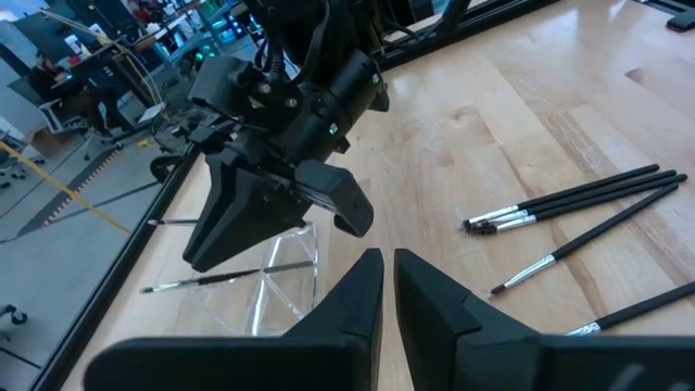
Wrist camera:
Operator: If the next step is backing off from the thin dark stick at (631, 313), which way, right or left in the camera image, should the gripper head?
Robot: Left.
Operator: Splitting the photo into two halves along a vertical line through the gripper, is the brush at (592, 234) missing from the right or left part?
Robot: Left.
